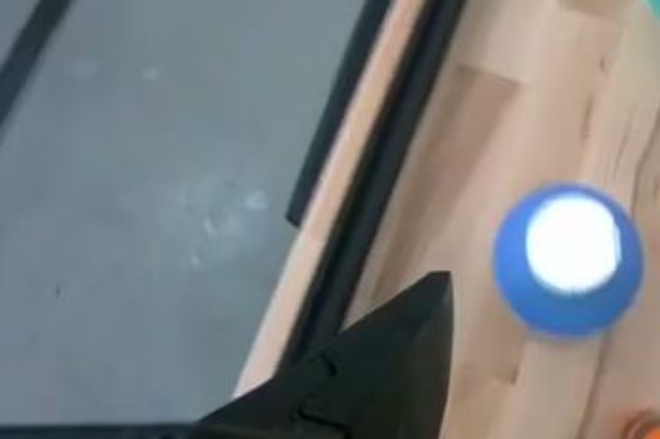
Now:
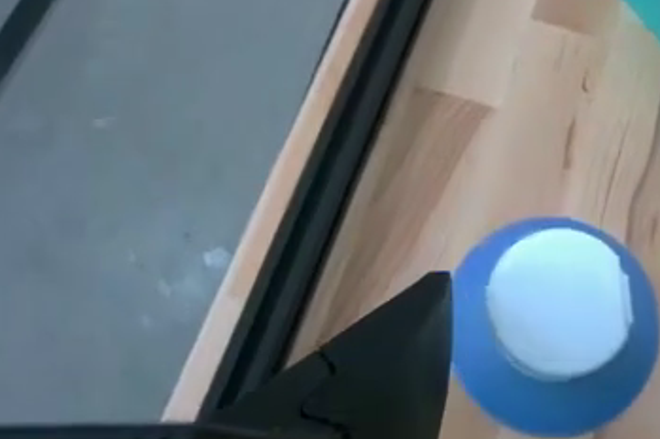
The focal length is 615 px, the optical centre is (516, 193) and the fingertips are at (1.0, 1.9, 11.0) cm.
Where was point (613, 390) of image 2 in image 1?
[609, 306]
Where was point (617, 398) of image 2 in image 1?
[611, 311]
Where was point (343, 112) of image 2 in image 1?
[399, 88]
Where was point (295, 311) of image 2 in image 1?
[362, 253]
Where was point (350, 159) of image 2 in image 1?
[405, 128]
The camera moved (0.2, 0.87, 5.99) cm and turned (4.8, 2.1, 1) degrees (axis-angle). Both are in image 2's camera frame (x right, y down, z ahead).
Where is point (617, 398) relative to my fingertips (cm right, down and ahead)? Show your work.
Match in image 1: (611, 311)
Lens distortion: small
Without the rotation = (611, 311) rotated by (-4.8, -2.1, -1) degrees = (592, 363)
Disparity in y = 363 − 398 = -35 px
Pixels from centre = 363 − 193 = 170 px
Depth = (focal length × move down − pixels from centre × move ahead) ÷ disparity = (615 × 0.87 − 170 × 5.99) ÷ (-35) = (535.05 − 1018.3) ÷ (-35) = -483.25 ÷ (-35) = 13.8 cm
Right of the camera = (x − centre x) × depth ÷ focal length = (617 − 516) × 13.8 ÷ 615 = 2.3 cm
Down from the camera = (y − centre y) × depth ÷ focal length = (398 − 193) × 13.8 ÷ 615 = 4.6 cm
From the fingertips = (right, down, depth) − fingertips = (2.3, 4.6, 13.8) − (1.0, 1.9, 11.0) = (1.3, 2.7, 2.8) cm
If I closed now, would that point be between the fingertips? no
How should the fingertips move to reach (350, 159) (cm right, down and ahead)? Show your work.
Match in image 1: (405, 128)
Lens distortion: small
Without the rotation = (405, 128) rotated by (-4.8, -2.1, -1) degrees = (382, 182)
Disparity in x = 382 − 350 = 32 px
Pixels from centre = 382 − 516 = -134 px
Depth = (focal length × move right − pixels from centre × move ahead) ÷ disparity = (615 × 0.2 − (-134) × 5.99) ÷ 32 = (123 − (-802.66)) ÷ 32 = 925.66 ÷ 32 = 28.9 cm
Right of the camera = (x − centre x) × depth ÷ focal length = (350 − 516) × 28.9 ÷ 615 = -7.8 cm
Down from the camera = (y − centre y) × depth ÷ focal length = (159 − 193) × 28.9 ÷ 615 = -1.6 cm
From the fingertips = (right, down, depth) − fingertips = (-7.8, -1.6, 28.9) − (1.0, 1.9, 11.0) = (-8.8, -3.5, 17.9) cm
If I closed now, would that point be between the fingertips? no
